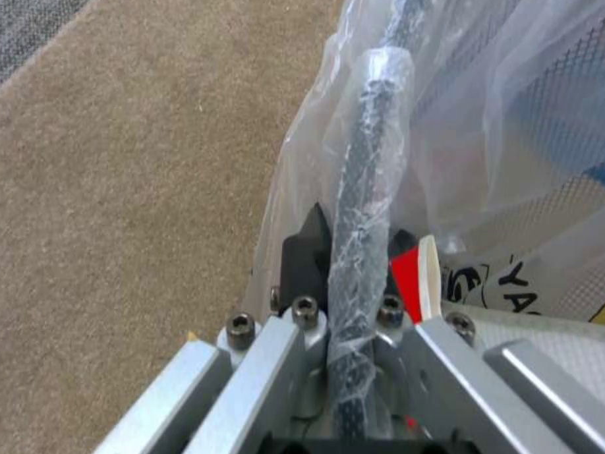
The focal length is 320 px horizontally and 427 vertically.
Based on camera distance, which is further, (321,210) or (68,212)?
(68,212)

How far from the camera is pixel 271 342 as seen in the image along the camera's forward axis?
8.6 centimetres

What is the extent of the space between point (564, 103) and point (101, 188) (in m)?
0.36

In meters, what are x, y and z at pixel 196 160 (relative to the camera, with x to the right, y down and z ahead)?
(-0.111, -0.052, 0.333)

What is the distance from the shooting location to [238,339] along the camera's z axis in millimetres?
95

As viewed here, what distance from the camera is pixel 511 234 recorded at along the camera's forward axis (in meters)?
0.22

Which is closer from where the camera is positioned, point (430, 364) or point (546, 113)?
point (430, 364)

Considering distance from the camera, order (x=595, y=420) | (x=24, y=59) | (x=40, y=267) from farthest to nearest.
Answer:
(x=24, y=59), (x=40, y=267), (x=595, y=420)

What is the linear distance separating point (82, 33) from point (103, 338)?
244mm

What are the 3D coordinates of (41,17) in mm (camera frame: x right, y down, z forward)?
(-276, -167, 334)

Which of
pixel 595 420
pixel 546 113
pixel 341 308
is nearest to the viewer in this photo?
pixel 595 420

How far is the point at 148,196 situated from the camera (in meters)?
0.31

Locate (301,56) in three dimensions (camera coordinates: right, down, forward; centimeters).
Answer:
(-0.1, -15.7, 39.6)

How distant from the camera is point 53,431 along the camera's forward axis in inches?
9.93

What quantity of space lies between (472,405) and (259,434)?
47mm

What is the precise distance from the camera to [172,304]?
0.972 feet

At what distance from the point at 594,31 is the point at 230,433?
0.20m

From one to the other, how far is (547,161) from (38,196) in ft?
1.32

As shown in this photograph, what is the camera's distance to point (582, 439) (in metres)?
0.06

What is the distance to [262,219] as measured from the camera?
13.23 inches

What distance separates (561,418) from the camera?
2.65 inches

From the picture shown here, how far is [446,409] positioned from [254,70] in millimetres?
354
